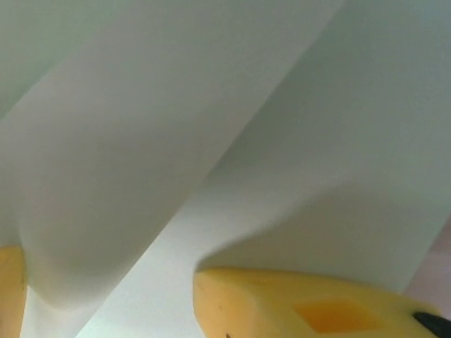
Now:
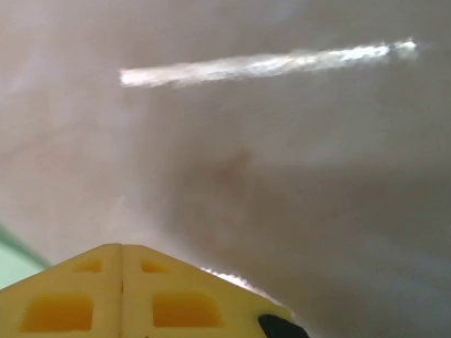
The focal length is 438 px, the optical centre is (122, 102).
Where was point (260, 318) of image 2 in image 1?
on the gripper
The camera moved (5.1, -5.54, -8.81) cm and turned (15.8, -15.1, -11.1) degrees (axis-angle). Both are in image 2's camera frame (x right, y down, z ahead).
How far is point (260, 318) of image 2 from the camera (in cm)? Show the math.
Same point in image 1: it moves with the camera, so can't triangulate
Depth ~ 6.2 cm
